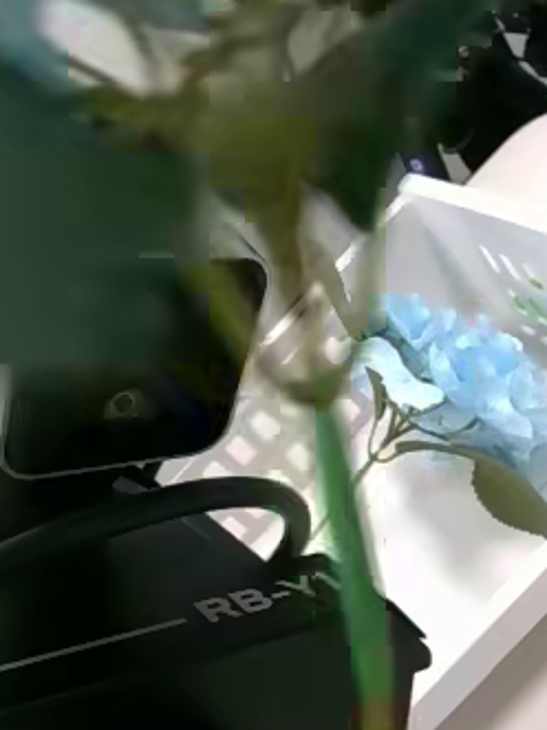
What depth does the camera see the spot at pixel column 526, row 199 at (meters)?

0.725 m.

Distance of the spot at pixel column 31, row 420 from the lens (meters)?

0.154 m.

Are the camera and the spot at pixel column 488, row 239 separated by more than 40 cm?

Yes.

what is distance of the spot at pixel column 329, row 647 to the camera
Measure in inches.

5.5 in.

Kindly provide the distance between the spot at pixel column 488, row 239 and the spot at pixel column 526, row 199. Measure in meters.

0.207 m.

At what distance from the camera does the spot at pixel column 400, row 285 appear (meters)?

0.646 m.

